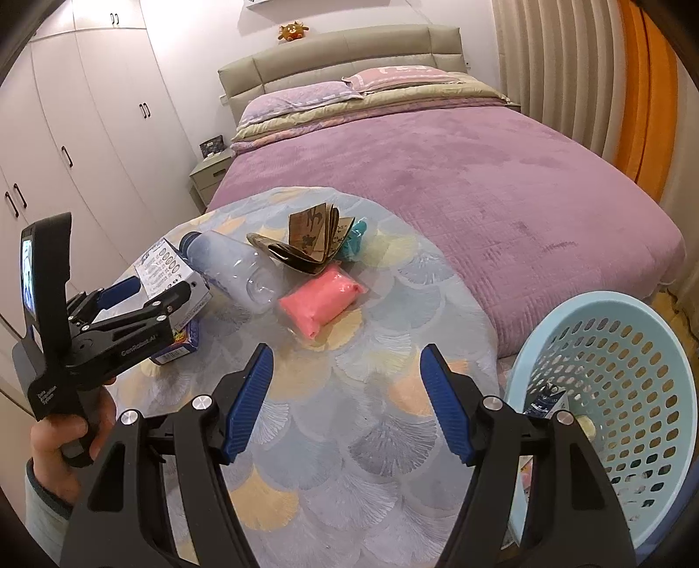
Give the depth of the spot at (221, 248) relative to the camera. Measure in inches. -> 8.9in.
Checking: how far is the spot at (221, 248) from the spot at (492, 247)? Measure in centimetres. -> 47.2cm.
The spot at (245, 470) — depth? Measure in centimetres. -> 14.7cm.
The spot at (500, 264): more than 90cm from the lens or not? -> Nope.
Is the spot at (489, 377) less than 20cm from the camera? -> Yep.
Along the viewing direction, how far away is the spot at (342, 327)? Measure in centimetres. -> 20.9cm.
